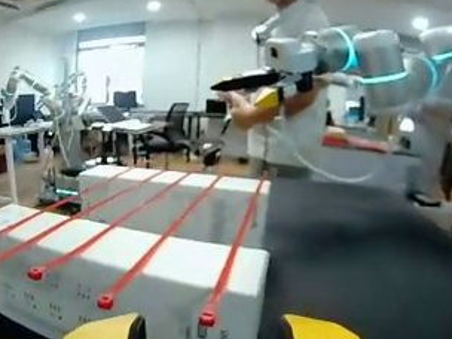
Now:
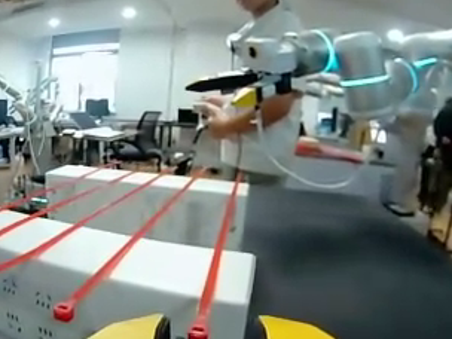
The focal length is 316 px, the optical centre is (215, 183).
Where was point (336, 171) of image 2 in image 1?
[361, 164]
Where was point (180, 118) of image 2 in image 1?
[208, 108]
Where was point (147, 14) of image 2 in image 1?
[172, 6]
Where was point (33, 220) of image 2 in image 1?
[72, 222]
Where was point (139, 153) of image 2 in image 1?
[167, 144]
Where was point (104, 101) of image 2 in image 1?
[132, 93]
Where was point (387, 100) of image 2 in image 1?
[405, 96]
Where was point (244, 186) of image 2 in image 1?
[267, 184]
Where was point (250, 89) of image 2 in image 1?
[272, 90]
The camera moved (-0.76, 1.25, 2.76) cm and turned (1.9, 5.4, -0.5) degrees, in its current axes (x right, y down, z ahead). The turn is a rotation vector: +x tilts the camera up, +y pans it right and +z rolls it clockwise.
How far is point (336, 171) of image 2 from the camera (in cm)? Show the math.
Same point in image 1: (361, 164)
Lens distortion: too large to triangulate
Estimated depth ≈ 173.7 cm
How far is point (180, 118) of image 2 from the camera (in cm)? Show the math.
Same point in image 1: (208, 108)
Lens distortion: small
Corrected for the turn = (208, 108) rotated by (-1.9, -5.4, 0.5) degrees = (179, 118)
Shift in x = 179 - 180 = -1 px, too small to triangulate
Estimated depth ≈ 470.7 cm
